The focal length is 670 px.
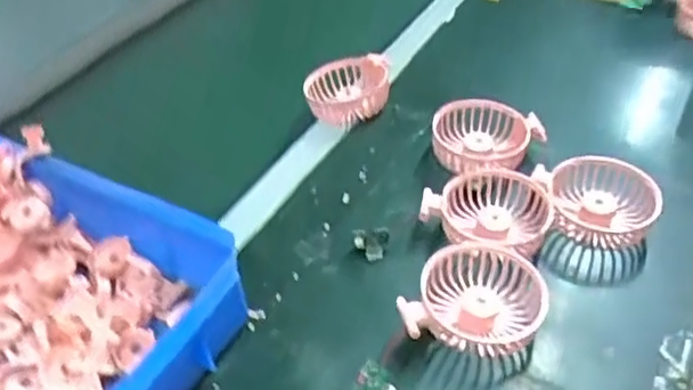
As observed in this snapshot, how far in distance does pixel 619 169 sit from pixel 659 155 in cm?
70.3

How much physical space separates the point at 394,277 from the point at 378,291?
1.9 centimetres

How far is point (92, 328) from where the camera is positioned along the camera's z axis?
46.4 centimetres

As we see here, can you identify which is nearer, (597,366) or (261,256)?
(597,366)

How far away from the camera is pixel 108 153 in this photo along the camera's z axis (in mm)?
1808

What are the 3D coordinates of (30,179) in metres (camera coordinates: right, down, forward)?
(-0.268, -0.013, 0.566)

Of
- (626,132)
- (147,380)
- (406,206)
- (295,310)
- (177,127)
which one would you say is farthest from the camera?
(177,127)

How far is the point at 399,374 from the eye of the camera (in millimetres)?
469

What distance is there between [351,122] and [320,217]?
13.6 centimetres

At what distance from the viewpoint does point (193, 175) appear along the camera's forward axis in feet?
6.264

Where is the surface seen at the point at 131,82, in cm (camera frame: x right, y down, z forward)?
(-52.4, -27.4, 163.0)

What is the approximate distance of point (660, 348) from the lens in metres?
0.474

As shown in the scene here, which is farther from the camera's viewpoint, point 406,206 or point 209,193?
point 209,193

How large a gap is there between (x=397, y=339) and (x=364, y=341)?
0.026 metres

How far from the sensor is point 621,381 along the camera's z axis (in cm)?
46.2

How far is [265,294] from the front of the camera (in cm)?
52.5

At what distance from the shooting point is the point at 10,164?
559 mm

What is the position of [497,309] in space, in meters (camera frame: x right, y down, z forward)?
(0.111, 0.084, 0.492)

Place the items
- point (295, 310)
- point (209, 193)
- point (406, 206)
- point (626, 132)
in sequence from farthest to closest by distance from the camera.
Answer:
point (209, 193)
point (626, 132)
point (406, 206)
point (295, 310)

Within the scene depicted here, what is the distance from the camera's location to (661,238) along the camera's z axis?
530mm

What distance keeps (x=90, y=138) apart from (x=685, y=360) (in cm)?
161.4

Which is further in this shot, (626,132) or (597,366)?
(626,132)

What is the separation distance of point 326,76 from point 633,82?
1.902 feet
